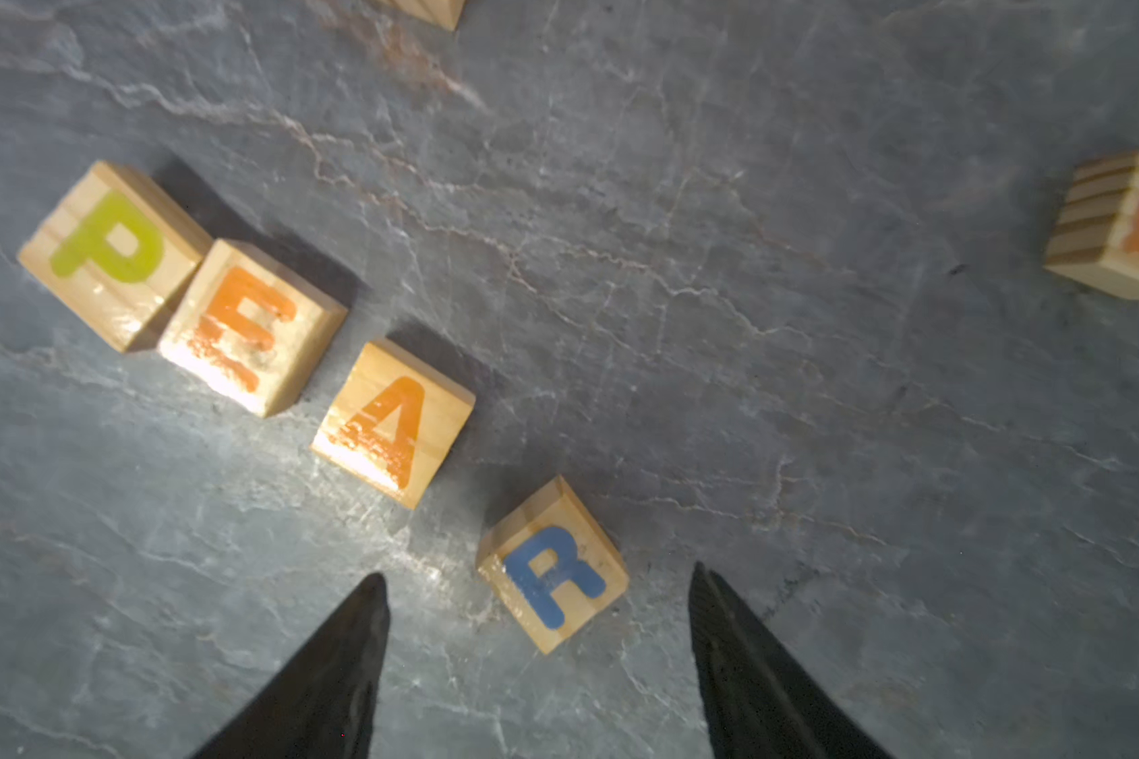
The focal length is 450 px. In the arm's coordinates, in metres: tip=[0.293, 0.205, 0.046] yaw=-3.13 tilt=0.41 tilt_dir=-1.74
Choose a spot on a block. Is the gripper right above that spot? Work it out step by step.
Block: at (117, 249)
Going straight down, the gripper lands at: (531, 554)
Gap right in the image ≈ -0.095 m
Gap up in the image ≈ 0.070 m
Image right, in the arm's axes = (cos(yaw), sin(yaw)) = (cos(-3.13), sin(-3.13)) = (-1.000, -0.012)
Image up, in the arm's axes = (-sin(yaw), cos(yaw)) = (0.012, -1.000)
Move = gap right * image right + gap up * image up = -0.095 * (-1.000, -0.012) + 0.070 * (0.012, -1.000) = (0.096, -0.069) m
Target = tip + move = (0.293, 0.205) + (0.096, -0.069) = (0.389, 0.136) m
Distance to move = sqrt(0.096^2 + (-0.069)^2) = 0.118 m
Lined up (within 0.02 m)? 0.118 >= 0.02, so no
